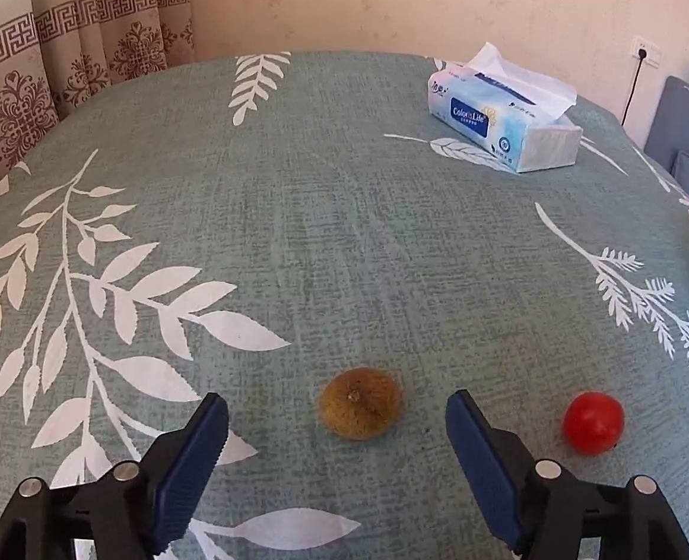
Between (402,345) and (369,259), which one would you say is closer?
(402,345)

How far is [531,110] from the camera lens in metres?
0.241

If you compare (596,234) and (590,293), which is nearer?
(590,293)

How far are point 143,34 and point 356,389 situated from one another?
0.721m

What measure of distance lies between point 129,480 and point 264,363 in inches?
3.31

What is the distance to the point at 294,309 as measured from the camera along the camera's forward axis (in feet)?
0.536

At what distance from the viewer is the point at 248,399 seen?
13.3cm

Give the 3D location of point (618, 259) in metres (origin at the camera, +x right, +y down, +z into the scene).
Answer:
(0.190, -0.017, 0.201)

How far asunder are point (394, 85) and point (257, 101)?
145 millimetres

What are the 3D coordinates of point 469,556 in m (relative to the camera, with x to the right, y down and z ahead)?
(0.044, 0.094, 0.094)

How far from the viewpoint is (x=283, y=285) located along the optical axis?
172 mm

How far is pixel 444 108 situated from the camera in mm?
303

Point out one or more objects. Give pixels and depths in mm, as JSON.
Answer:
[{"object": "cloth-covered counter", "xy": [341, 241], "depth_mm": 194}, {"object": "small red tomato", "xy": [593, 423], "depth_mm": 108}, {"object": "round brownish-green fruit", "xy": [360, 403], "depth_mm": 114}]

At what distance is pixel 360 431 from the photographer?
0.372 ft

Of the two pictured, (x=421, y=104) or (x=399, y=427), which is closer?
(x=399, y=427)

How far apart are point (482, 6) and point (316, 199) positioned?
1037mm

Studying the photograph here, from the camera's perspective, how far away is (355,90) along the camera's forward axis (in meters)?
0.337

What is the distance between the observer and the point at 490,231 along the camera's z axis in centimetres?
20.7
